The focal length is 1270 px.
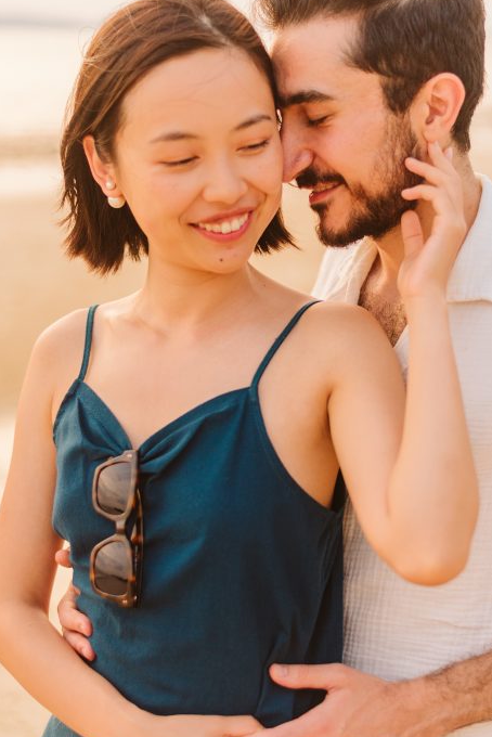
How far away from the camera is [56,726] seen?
237 centimetres

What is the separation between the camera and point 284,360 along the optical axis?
2123 mm

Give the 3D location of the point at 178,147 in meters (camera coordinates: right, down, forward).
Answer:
(-0.11, -0.37, 2.14)

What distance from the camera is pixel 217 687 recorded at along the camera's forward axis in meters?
2.08

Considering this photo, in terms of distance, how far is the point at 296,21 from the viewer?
246cm

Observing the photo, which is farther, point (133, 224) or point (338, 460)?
point (133, 224)

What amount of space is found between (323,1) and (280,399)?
83 cm

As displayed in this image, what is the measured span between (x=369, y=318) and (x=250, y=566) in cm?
47

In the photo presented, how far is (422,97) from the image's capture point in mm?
2429

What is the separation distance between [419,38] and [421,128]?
0.18m

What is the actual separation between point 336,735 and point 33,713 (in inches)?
123

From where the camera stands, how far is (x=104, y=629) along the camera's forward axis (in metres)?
2.19

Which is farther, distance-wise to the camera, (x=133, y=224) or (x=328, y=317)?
(x=133, y=224)

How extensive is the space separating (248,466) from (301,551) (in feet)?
0.54

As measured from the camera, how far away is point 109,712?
211cm

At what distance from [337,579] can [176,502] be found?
0.34 m

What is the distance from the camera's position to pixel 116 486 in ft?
6.81

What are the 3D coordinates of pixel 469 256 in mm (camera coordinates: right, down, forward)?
(393, -197, 2237)

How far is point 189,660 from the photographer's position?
2.07 metres

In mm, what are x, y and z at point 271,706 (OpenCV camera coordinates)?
(42, 558, 2092)
